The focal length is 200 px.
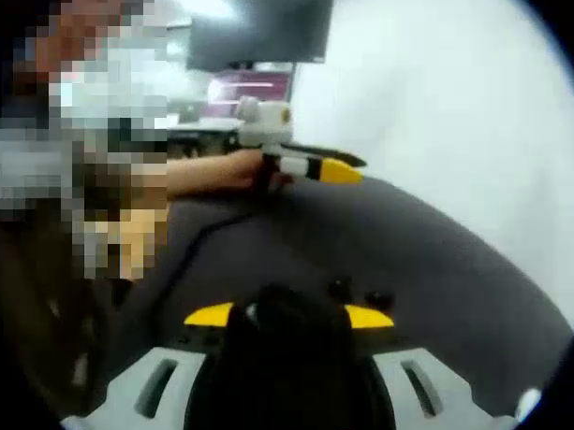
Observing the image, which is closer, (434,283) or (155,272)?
(155,272)

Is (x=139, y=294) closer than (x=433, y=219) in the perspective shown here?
Yes

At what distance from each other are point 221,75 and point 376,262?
903 mm

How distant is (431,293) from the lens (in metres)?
0.150

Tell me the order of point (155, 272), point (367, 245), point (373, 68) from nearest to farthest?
point (155, 272)
point (367, 245)
point (373, 68)

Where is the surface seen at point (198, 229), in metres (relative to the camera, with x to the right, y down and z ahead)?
(-0.099, 0.016, 0.207)

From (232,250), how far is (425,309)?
0.189 m

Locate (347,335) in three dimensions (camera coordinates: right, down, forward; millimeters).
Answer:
(24, 47, 64)

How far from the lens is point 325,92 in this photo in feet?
4.199

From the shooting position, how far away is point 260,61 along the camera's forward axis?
1.885 ft

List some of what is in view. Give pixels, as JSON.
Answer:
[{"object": "dark screen", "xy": [256, 29]}]

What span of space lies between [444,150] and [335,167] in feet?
1.733

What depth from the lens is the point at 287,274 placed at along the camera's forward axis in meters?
0.164

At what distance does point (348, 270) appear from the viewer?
178 millimetres

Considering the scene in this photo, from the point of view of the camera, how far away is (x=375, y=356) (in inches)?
1.86

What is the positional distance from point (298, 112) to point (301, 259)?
2.075 m

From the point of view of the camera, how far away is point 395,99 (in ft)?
2.112

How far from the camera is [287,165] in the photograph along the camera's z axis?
0.246m
